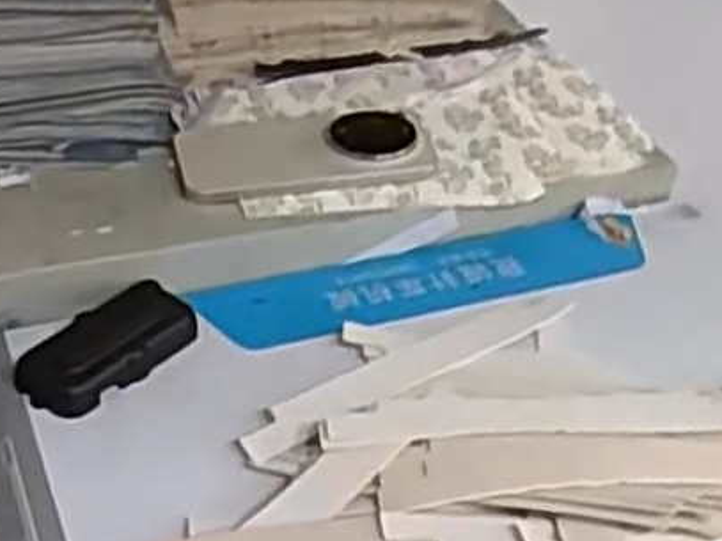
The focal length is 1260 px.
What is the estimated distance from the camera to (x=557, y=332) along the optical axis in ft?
2.432

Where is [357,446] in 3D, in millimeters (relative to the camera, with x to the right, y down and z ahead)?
(-2, 88, 632)

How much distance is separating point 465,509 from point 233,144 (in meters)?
0.320

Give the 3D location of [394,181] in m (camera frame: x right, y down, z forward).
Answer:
(0.020, -0.055, 0.802)

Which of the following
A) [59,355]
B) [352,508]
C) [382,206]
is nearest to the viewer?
[352,508]

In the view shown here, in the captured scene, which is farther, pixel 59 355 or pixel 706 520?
pixel 59 355

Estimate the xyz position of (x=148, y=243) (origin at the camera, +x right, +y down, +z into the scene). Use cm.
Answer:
(-12.5, -1.6, 73.7)

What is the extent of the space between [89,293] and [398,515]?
0.232 meters

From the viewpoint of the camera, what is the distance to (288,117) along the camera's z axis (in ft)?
2.808

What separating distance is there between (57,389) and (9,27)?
0.224m

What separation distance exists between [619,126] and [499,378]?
25.6 cm

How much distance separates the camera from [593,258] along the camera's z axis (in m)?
0.813

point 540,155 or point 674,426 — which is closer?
point 674,426

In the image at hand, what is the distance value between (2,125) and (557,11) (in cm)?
71.3

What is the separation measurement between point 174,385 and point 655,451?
25.5 centimetres

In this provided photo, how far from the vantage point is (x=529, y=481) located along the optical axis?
0.621 m

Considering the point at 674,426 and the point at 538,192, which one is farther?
the point at 538,192

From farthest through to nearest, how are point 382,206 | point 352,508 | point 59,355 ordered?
point 382,206
point 59,355
point 352,508

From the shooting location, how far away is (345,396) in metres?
0.670

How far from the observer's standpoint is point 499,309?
0.753m

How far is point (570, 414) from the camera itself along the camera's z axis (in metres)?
0.667

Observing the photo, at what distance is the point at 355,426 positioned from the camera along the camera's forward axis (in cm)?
64.4

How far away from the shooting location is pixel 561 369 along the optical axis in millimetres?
728
